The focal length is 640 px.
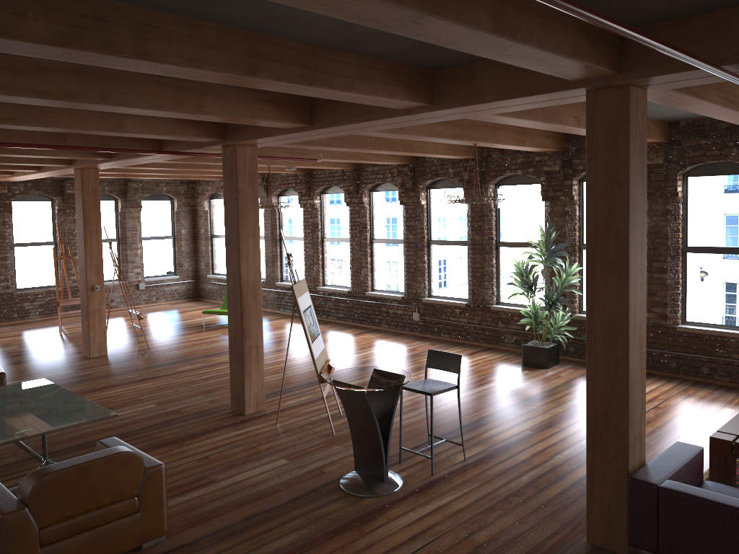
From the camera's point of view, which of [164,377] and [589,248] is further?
[164,377]

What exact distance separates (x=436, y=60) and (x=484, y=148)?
6016mm

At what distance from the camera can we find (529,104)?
188 inches

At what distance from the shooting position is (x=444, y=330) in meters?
11.3

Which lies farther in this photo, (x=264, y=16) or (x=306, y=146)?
(x=306, y=146)

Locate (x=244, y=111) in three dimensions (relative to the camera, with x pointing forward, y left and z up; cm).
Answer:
(546, 107, 116)

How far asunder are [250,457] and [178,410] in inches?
74.5

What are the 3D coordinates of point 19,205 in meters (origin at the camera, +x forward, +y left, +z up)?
(14.19, 7.77, 0.92)

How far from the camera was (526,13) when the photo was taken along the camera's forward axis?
10.3 feet

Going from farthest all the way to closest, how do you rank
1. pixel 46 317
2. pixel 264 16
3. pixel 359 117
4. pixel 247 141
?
pixel 46 317 > pixel 247 141 > pixel 359 117 > pixel 264 16

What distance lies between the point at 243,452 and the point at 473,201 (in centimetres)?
387

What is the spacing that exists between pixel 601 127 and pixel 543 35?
44.8 inches

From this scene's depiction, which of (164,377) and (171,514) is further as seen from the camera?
(164,377)

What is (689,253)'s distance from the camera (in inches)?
335

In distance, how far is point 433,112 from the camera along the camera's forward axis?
5.06m

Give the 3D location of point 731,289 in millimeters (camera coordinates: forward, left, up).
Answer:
(8179, -4630, -540)

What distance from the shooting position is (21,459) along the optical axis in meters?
6.16

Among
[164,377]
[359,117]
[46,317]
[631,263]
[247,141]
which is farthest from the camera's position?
[46,317]

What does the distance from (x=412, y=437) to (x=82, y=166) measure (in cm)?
678

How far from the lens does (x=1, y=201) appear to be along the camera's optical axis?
1369 cm

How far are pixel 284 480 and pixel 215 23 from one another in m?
3.82

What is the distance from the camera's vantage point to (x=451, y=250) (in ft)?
37.1

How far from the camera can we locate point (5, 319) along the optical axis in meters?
13.9
